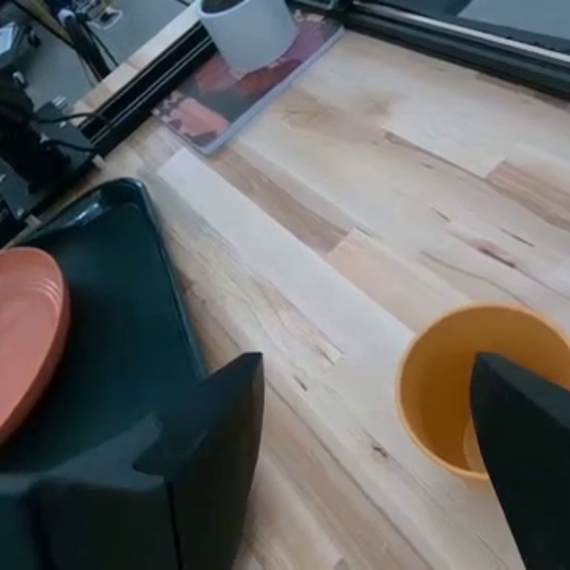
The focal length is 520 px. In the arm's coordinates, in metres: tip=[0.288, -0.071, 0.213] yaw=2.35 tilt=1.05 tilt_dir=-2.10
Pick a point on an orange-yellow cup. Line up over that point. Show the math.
Orange-yellow cup: pixel (502, 330)
Going straight down, the gripper lands at: (513, 551)
Offset right in the image ≈ 0.024 m, after correcting for the viewing angle (in raw pixels, the point is left of the landing spot)
Offset up in the image ≈ 0.081 m
Image right, in the arm's axes = (cos(yaw), sin(yaw)) = (cos(2.35), sin(2.35)) = (-0.703, 0.711)
Image up, in the arm's axes = (-sin(yaw), cos(yaw)) = (-0.711, -0.703)
Move = offset right × image right + offset up × image up = 0.024 × (-0.703, 0.711) + 0.081 × (-0.711, -0.703) = (-0.074, -0.040) m
Goal = tip + move = (0.288, -0.071) + (-0.074, -0.040) = (0.214, -0.111) m
Distance to move = √((-0.074)² + (-0.040)²) = 0.084 m
Lined up already (within 0.02 m)? 0.084 ≥ 0.02, so no
